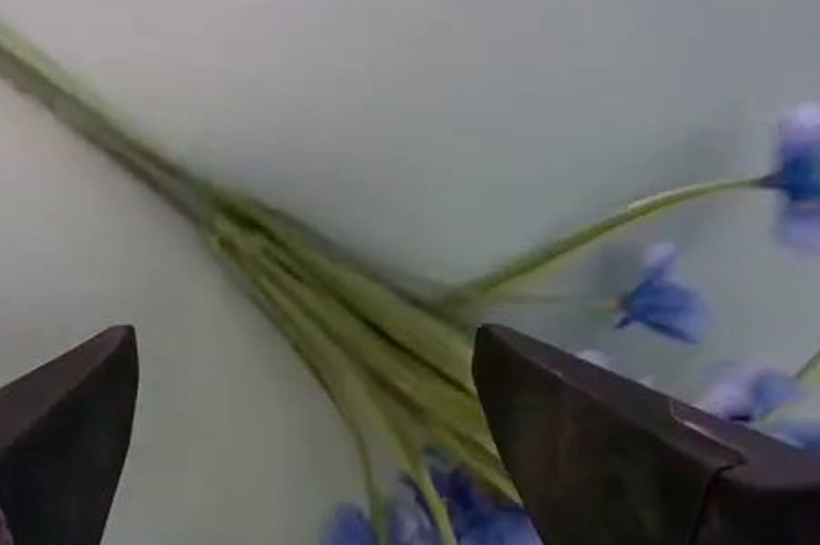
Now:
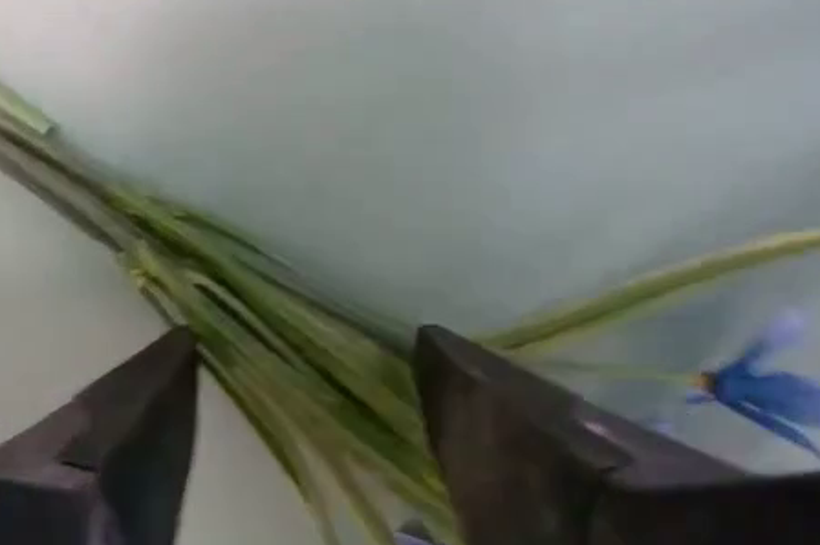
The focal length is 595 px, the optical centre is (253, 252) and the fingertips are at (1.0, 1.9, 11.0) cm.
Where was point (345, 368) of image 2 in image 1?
[372, 308]
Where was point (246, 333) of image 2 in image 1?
[293, 278]
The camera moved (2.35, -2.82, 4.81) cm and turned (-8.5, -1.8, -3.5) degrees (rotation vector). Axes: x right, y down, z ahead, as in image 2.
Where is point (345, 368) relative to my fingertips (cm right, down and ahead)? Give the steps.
In image 1: (372, 308)
Lens distortion: small
Without the rotation = (372, 308) rotated by (8.5, 1.8, 3.5) degrees = (390, 227)
Shift in y = 227 - 368 = -141 px
Pixels from centre = 227 - 252 = -25 px
Depth = (focal length * move down - pixels from centre * move ahead) / shift = (595 * (-2.82) - (-25) * 4.81) / (-141) = (-1677.9 - (-120.25)) / (-141) = -1557.65 / (-141) = 11.0 cm
Right of the camera = (x - centre x) * depth / focal length = (345 - 253) * 11.0 / 595 = 1.7 cm
Down from the camera = (y - centre y) * depth / focal length = (368 - 252) * 11.0 / 595 = 2.1 cm
Offset = (right, down, depth) - fingertips = (1.7, 2.1, 11.0) - (1.0, 1.9, 11.0) = (0.7, 0.2, 0.0) cm
If I closed now, would that point be between the fingertips? yes
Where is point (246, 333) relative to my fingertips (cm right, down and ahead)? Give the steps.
In image 1: (293, 278)
Lens distortion: small
Without the rotation = (293, 278) rotated by (8.5, 1.8, 3.5) degrees = (313, 192)
Shift in y = 192 - 333 = -141 px
Pixels from centre = 192 - 252 = -60 px
Depth = (focal length * move down - pixels from centre * move ahead) / shift = (595 * (-2.82) - (-60) * 4.81) / (-141) = (-1677.9 - (-288.6)) / (-141) = -1389.3 / (-141) = 9.9 cm
Right of the camera = (x - centre x) * depth / focal length = (246 - 253) * 9.9 / 595 = -0.1 cm
Down from the camera = (y - centre y) * depth / focal length = (333 - 252) * 9.9 / 595 = 1.3 cm
Offset = (right, down, depth) - fingertips = (-0.1, 1.3, 9.9) - (1.0, 1.9, 11.0) = (-1.1, -0.6, -1.1) cm
If I closed now, would that point be between the fingertips? yes
